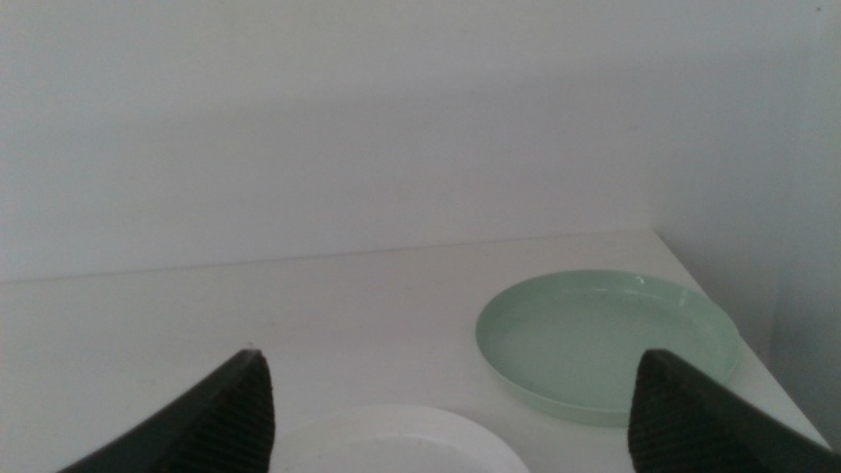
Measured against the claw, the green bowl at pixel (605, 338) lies right.
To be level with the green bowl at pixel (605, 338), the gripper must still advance 31.3 centimeters.
